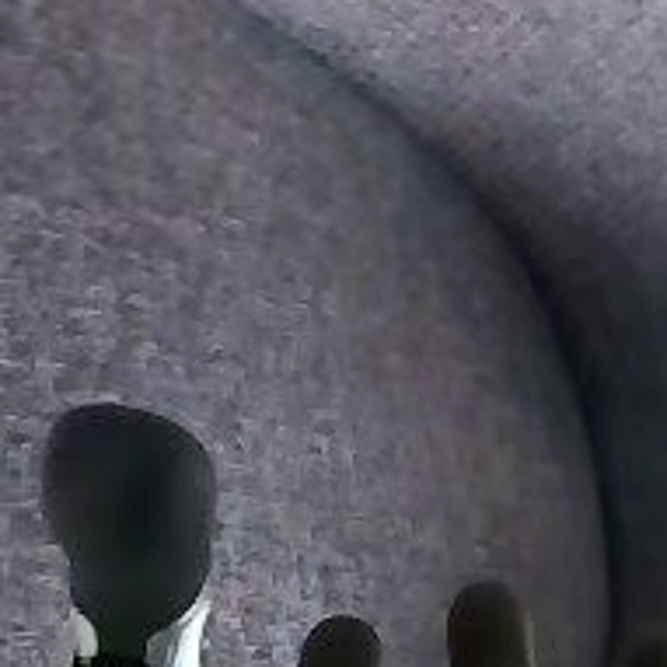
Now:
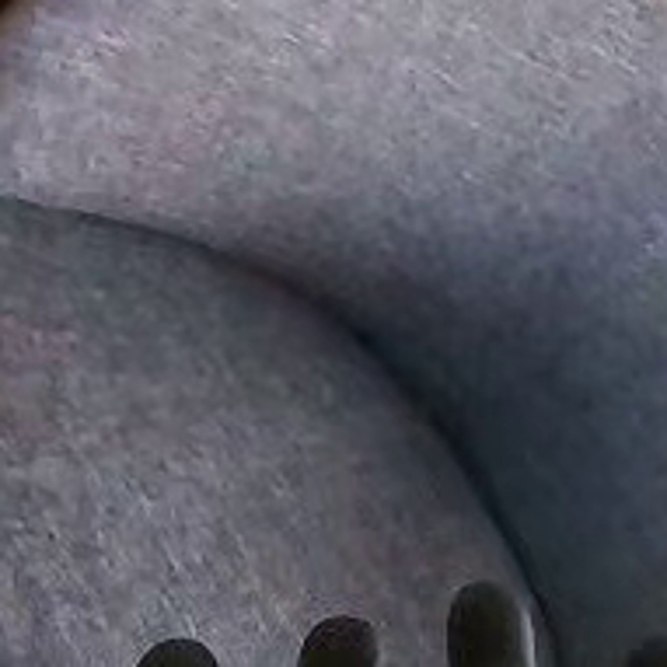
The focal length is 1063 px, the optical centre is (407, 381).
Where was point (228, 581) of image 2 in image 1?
[310, 401]
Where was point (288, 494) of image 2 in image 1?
[400, 361]
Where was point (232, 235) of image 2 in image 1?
[441, 126]
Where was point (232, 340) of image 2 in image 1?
[404, 213]
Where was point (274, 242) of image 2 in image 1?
[479, 147]
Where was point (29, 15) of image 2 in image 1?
out of view
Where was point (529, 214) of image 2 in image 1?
out of view
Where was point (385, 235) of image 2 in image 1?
[588, 177]
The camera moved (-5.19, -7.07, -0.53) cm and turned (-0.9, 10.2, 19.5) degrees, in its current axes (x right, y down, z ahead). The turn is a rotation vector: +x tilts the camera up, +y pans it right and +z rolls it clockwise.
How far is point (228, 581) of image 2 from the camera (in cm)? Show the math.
Same point in image 1: (310, 401)
Lens distortion: small
With the camera's turn undone = (310, 401) rotated by (0.9, -10.2, -19.5) degrees = (128, 450)
Shift in y = 450 − 581 = -131 px
Pixels from centre = 450 − 381 = 69 px
Depth = (focal length × move down − pixels from centre × move ahead) ÷ shift = (1063 × (-7.07) − 69 × (-0.53)) ÷ (-131) = (-7515.41 − (-36.57)) ÷ (-131) = -7478.84 ÷ (-131) = 57.1 cm
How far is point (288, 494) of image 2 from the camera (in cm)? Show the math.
Same point in image 1: (400, 361)
Lens distortion: small
With the camera's turn undone = (400, 361) rotated by (0.9, -10.2, -19.5) degrees = (203, 380)
Shift in y = 380 − 494 = -114 px
Pixels from centre = 380 − 381 = -1 px
Depth = (focal length × move down − pixels from centre × move ahead) ÷ shift = (1063 × (-7.07) − (-1) × (-0.53)) ÷ (-114) = (-7515.41 − 0.53) ÷ (-114) = -7515.94 ÷ (-114) = 65.9 cm
